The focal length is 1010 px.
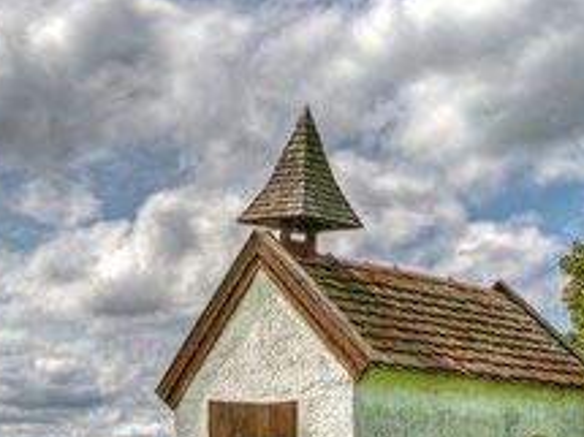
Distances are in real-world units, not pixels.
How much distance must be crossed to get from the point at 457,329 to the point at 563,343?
348cm

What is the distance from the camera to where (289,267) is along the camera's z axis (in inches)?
712

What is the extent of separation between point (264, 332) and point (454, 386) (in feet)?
11.6

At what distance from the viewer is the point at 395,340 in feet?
57.5

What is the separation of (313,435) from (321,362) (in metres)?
1.23

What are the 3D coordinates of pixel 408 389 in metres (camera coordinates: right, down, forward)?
(2.00, 2.94, 17.16)

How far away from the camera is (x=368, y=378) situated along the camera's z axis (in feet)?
54.1

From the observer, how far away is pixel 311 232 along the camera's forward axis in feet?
65.0

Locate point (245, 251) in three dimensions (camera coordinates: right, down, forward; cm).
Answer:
(-86, 63, 1887)

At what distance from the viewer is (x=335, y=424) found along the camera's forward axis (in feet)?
54.1

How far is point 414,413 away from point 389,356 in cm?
126

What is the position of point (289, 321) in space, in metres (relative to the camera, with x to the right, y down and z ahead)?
(-0.04, 1.85, 17.87)

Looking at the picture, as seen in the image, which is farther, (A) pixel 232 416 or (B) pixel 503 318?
(B) pixel 503 318

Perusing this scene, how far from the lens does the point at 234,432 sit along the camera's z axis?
1657cm

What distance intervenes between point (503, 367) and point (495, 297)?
13.2 feet

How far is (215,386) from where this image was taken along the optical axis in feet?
62.6

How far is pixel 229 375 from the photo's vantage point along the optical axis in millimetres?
18843

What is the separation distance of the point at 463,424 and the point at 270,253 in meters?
4.63

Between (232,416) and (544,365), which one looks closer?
(232,416)

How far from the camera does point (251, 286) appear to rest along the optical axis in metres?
18.8
